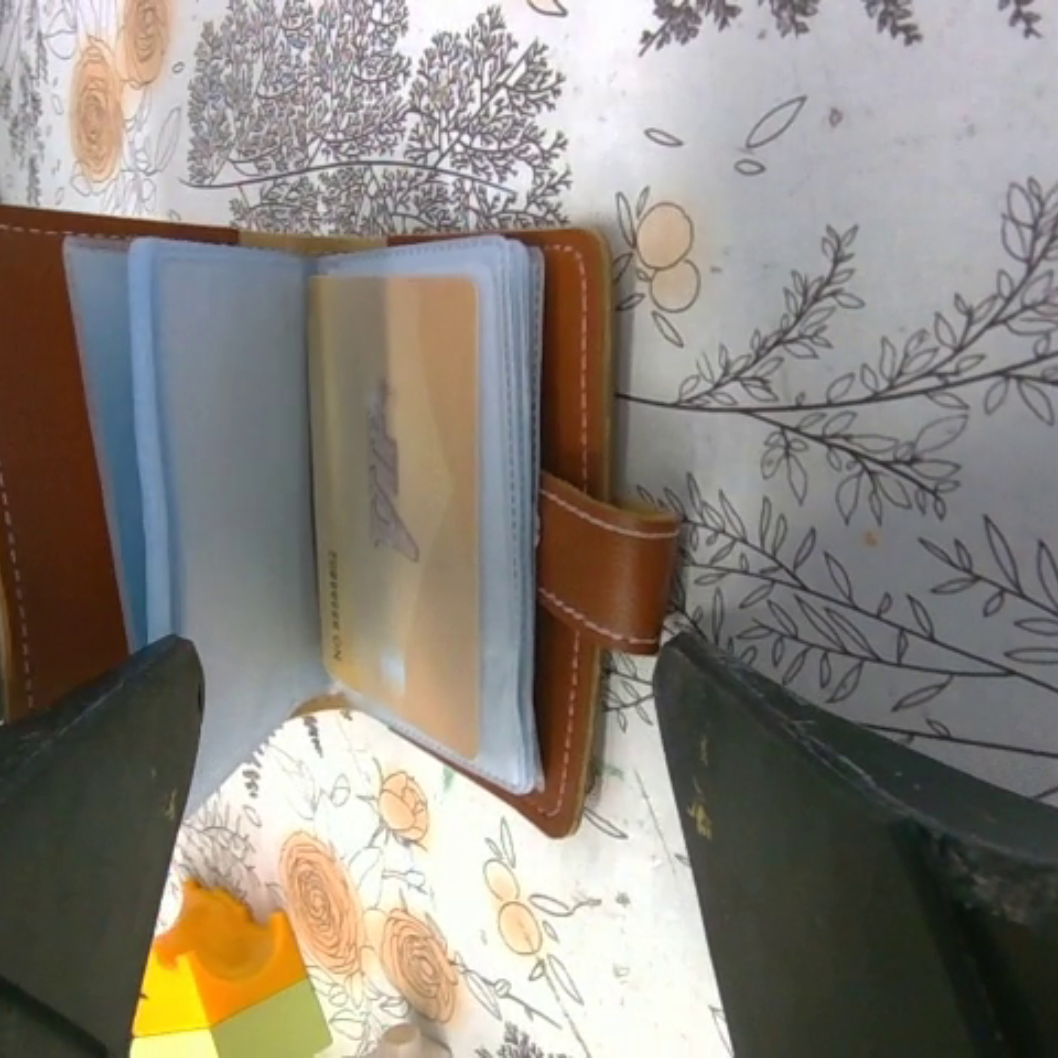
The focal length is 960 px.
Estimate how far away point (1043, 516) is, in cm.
10.9
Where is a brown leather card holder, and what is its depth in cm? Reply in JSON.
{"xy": [602, 545], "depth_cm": 14.2}
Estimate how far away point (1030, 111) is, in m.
0.10
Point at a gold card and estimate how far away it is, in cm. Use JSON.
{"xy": [395, 419], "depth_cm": 16.4}
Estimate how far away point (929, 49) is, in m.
0.11
